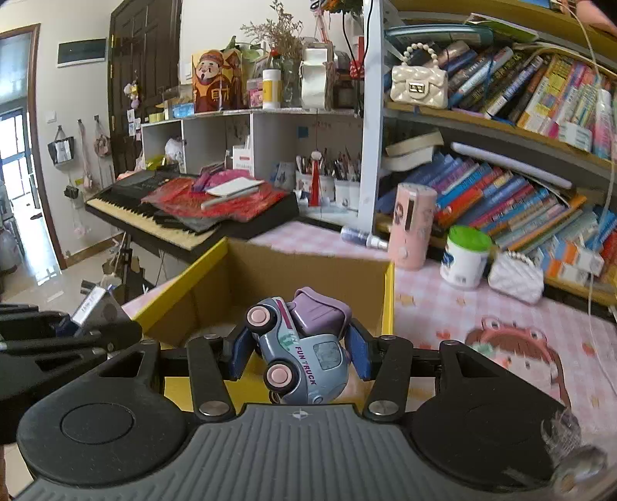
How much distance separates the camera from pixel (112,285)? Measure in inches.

Pixel (112,285) sits about 50.6 inches away.

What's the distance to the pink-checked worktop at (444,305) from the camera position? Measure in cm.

45.4 centimeters, roughly.

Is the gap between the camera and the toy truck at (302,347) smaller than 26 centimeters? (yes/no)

yes

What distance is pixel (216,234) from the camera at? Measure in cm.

Roughly 64.2 centimeters.

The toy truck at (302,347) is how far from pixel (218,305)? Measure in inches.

The distance is about 12.4 inches.

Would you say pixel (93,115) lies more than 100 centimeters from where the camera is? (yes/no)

yes

